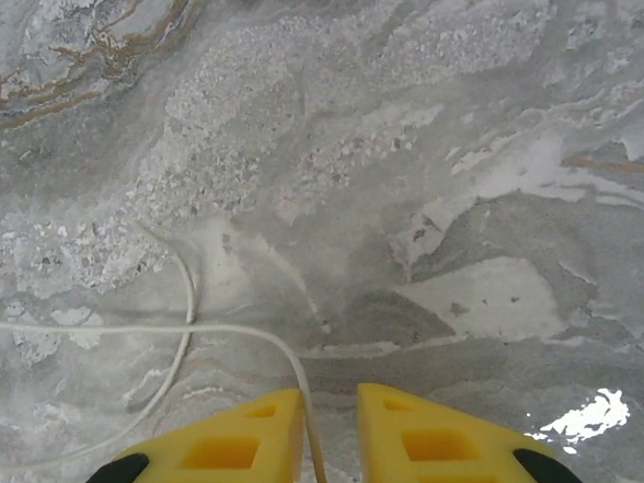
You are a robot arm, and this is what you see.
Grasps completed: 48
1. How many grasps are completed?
48 grasps
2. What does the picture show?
A yellow two-fingered gripper is above a grey marbled surface with a thin, pale cord lying across the left side.
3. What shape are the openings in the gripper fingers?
Roughly rectangular
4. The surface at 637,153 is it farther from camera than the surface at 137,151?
No
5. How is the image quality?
The image is slightly soft and grainy, with a bright glare spot at the lower right.
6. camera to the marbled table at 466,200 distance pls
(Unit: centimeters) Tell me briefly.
10.2 centimeters or so.
